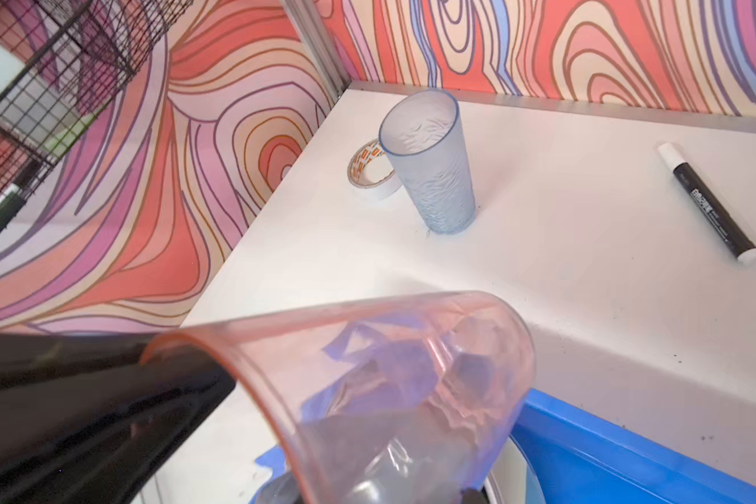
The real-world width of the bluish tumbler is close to 7 cm.
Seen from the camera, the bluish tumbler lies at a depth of 38 cm.
